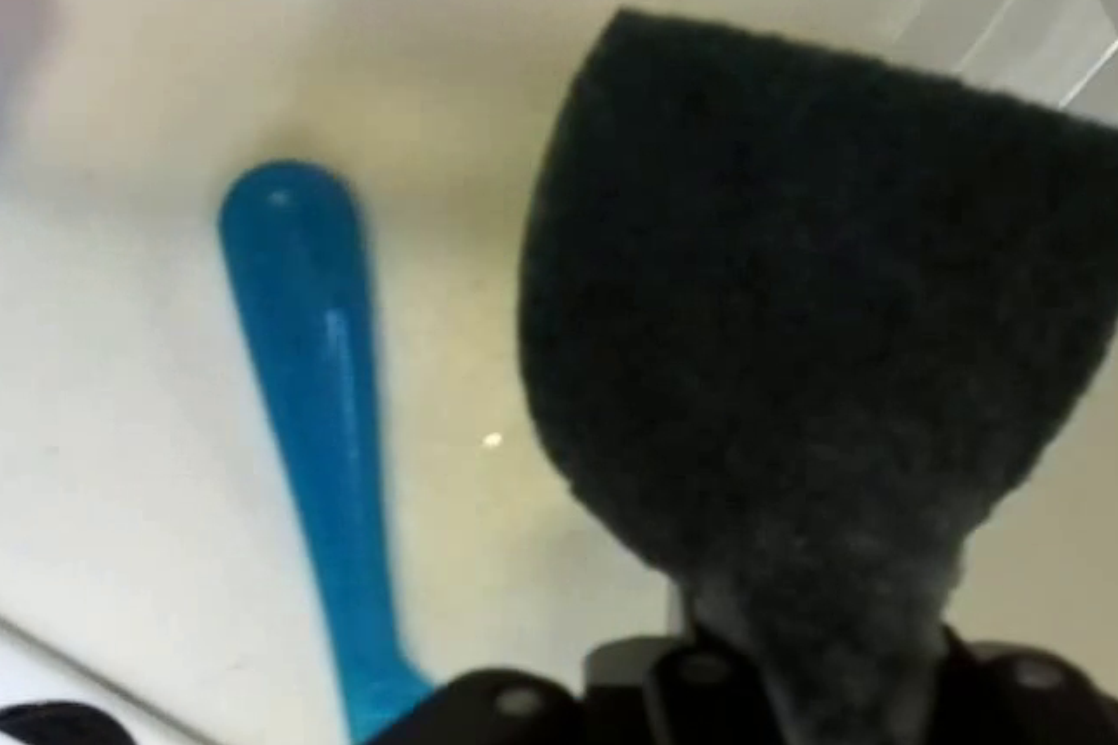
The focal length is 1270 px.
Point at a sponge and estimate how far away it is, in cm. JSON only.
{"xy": [844, 238], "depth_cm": 12.9}
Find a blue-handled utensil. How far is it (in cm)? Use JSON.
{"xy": [295, 256], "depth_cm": 20.3}
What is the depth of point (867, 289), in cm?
12.9
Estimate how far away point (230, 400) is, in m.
0.216
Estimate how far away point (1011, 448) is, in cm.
13.1
